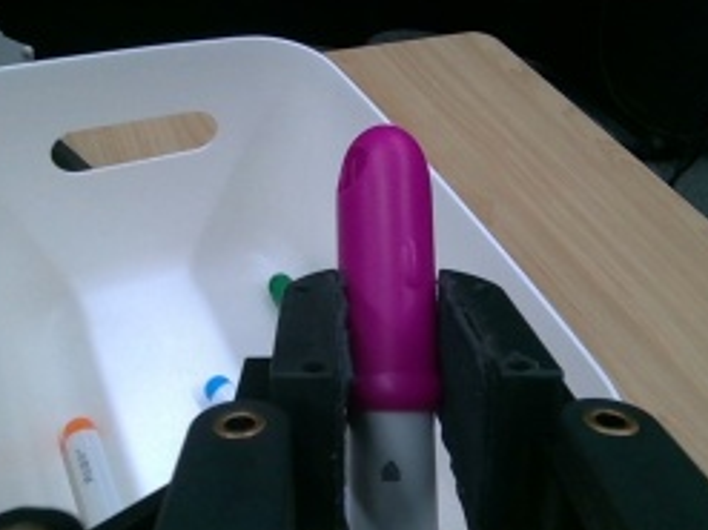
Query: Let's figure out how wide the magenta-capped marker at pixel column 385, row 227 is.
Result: About 1.6 cm.
